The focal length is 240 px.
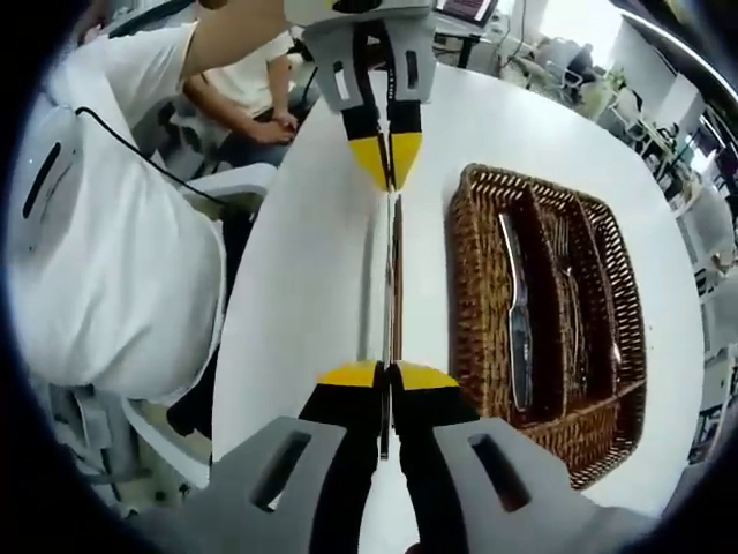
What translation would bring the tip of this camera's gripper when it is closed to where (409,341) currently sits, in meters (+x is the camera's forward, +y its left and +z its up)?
(0.066, -0.010, -0.014)

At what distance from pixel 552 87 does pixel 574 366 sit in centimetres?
287.4

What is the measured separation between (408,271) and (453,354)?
0.085 metres

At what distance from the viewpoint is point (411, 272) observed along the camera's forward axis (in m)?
0.222

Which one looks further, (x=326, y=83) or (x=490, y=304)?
(x=490, y=304)

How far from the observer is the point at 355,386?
85 mm

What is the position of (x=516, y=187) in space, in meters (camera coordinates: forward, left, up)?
(0.241, -0.149, 0.079)

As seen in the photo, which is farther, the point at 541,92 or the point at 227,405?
the point at 541,92

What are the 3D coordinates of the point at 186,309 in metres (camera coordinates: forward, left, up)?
(0.232, 0.254, -0.068)

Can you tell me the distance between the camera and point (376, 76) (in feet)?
1.355

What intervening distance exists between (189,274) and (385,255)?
0.853ft

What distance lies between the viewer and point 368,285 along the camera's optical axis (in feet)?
0.699

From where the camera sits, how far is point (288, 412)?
0.516ft

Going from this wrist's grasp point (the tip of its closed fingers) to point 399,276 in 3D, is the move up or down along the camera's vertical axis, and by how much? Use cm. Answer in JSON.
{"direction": "up", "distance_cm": 3.9}

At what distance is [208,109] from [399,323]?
0.790 meters

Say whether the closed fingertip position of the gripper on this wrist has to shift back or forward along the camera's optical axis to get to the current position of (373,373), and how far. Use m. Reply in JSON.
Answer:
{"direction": "back", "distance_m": 0.034}

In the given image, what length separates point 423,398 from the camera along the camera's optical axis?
0.246 feet

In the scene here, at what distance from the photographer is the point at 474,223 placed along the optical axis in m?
0.191

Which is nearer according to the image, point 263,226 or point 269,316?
point 269,316

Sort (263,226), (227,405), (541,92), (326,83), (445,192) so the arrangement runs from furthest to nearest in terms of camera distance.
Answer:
1. (541,92)
2. (445,192)
3. (263,226)
4. (227,405)
5. (326,83)

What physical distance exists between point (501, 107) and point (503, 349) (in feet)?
1.546

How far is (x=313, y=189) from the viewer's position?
10.15 inches

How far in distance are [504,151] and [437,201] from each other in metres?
0.174

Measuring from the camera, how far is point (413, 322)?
201 mm

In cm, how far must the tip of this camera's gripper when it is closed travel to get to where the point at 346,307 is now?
8.8

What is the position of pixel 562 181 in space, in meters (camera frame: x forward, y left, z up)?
(0.311, -0.294, 0.125)

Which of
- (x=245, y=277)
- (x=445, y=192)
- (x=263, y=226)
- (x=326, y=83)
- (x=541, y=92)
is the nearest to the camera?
(x=326, y=83)
